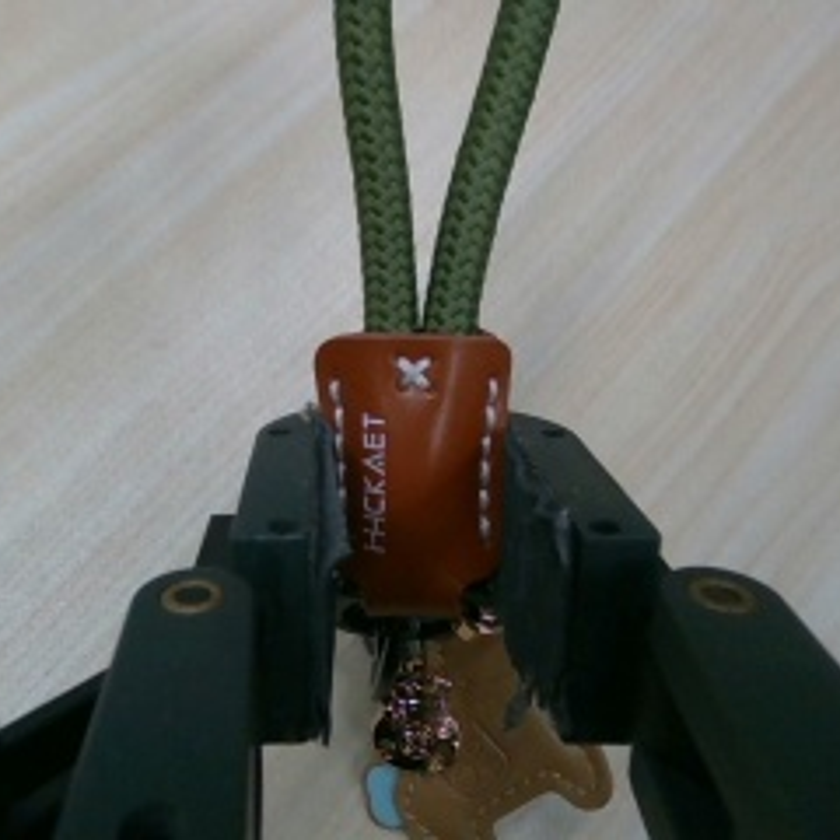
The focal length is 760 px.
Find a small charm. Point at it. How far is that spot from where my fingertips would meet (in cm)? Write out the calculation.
Where the fingertips would meet: at (415, 470), depth ≈ 11.4 cm
Small charm: at (414, 726), depth ≈ 10.8 cm
Ahead = object depth − fingertip depth = 10.8 − 11.4 = -0.6 cm
Right of the fingertips ≈ 0.0 cm
Down from the fingertips ≈ 3.6 cm
Total distance = √(ahead² + right² + down²) = √((-0.6)² + 0.0² + 3.6²) = 3.6 cm
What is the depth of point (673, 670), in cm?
6.6
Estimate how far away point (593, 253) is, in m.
0.17
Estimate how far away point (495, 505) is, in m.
0.10
